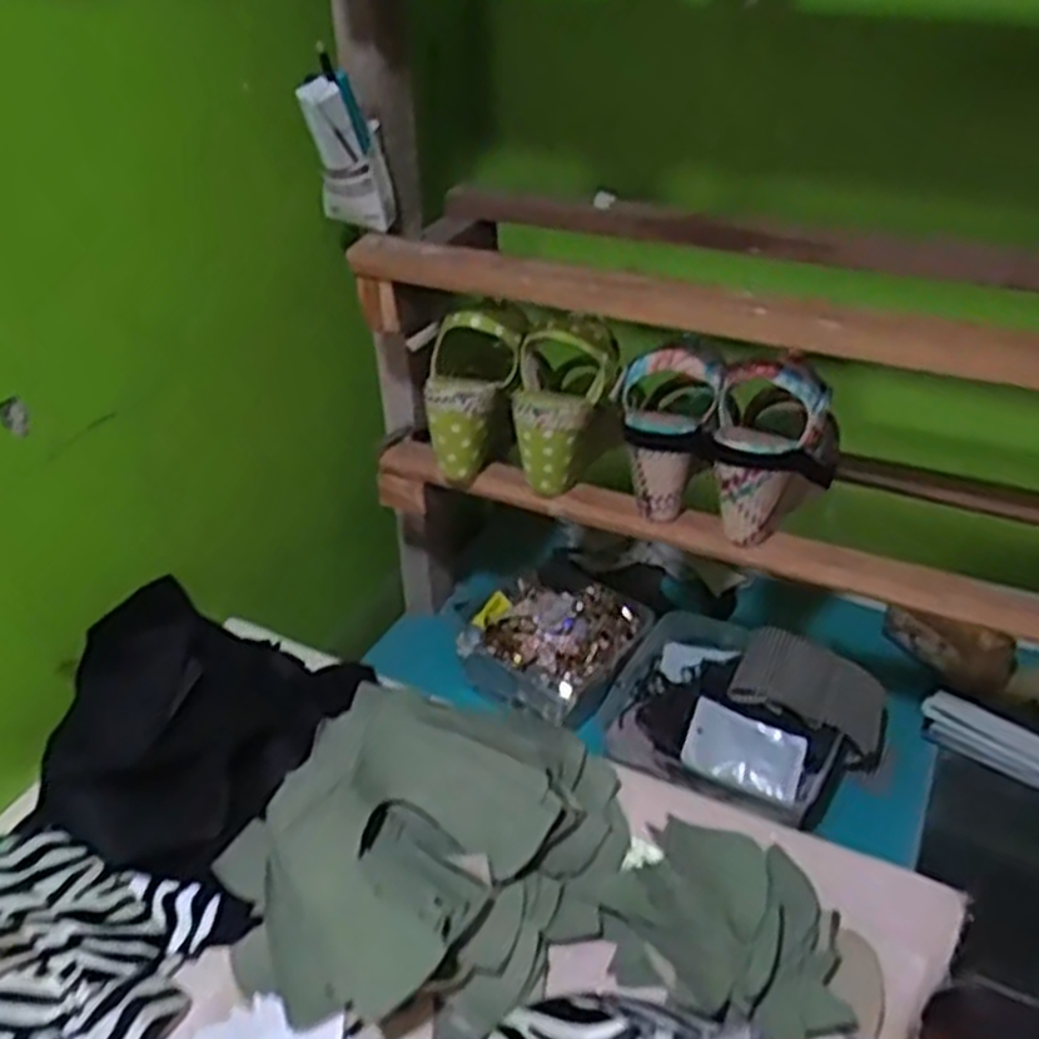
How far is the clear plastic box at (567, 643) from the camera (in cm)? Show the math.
Edge pixels: (469, 614), (605, 695)
Real span: about 16.0 cm
Span in pixels = sqrt((605 - 469)^2 + (695 - 614)^2) = 158 px
Focal length: about 970 px
Distance from the camera = focal length * real span / span in pixels = 970 * 16.0 / 158 = 98.2 cm
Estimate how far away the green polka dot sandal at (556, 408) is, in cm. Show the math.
Edge pixels: (576, 332), (534, 492)
Real span: about 13.8 cm
Span in pixels = sqrt((576 - 534)^2 + (492 - 332)^2) = 165 px
Distance from the camera = focal length * real span / span in pixels = 970 * 13.8 / 165 = 81.1 cm
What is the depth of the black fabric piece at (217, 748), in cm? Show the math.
Edge pixels: (225, 628), (115, 869)
Real span: about 19.2 cm
Span in pixels = sqrt((225 - 115)^2 + (869 - 628)^2) = 265 px
Distance from the camera = focal length * real span / span in pixels = 970 * 19.2 / 265 = 70.3 cm
